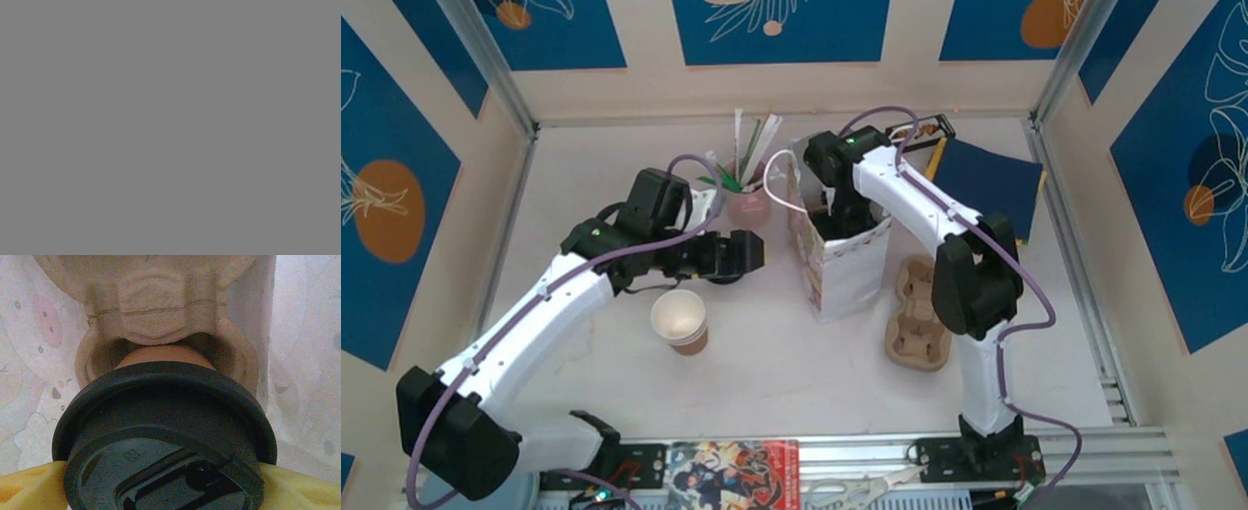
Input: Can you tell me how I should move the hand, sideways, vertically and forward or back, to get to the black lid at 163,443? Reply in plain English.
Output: The fingertips need to go 0.1 cm right, 2.7 cm up and 1.5 cm back.
